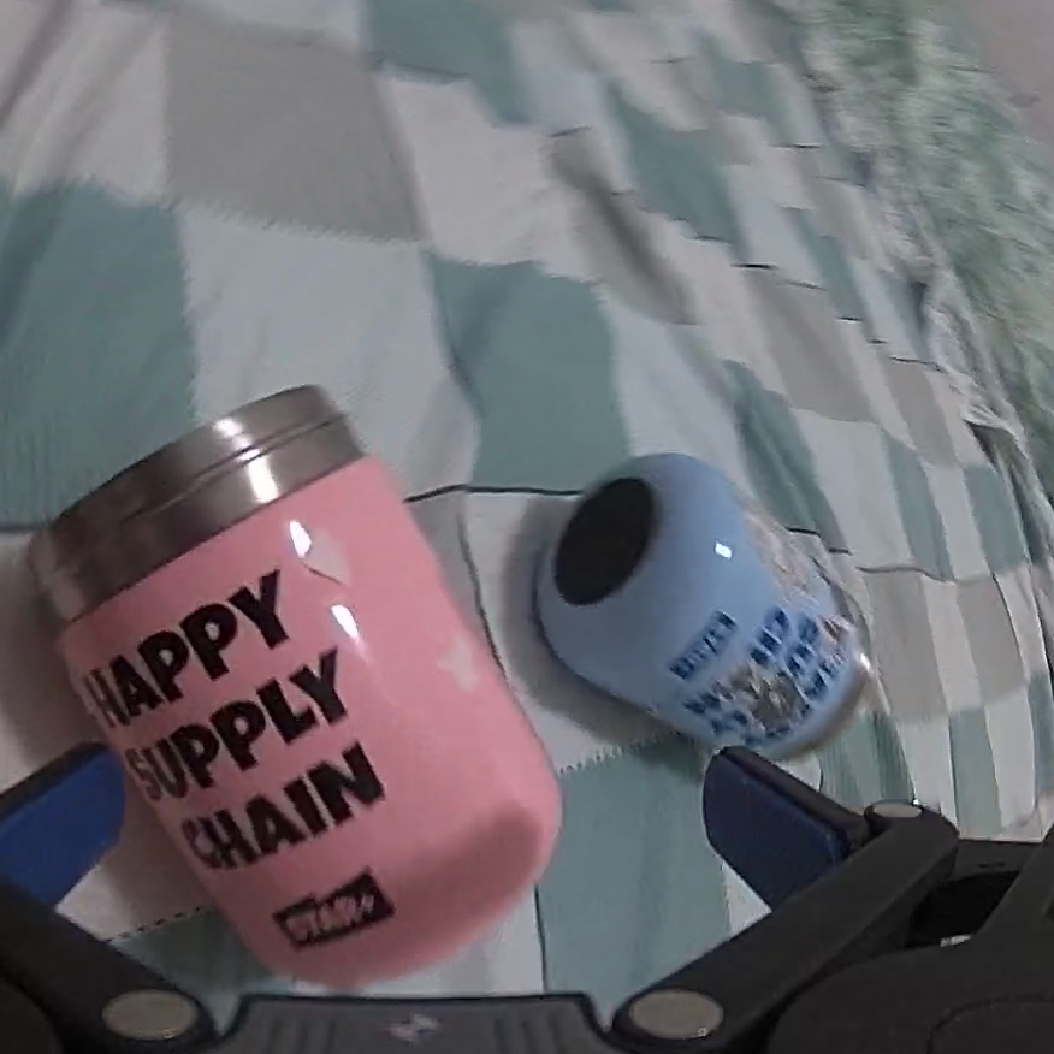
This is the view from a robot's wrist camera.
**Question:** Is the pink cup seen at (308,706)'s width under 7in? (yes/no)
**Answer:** Yes

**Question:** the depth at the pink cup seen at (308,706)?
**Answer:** Estimated at 6.2in.

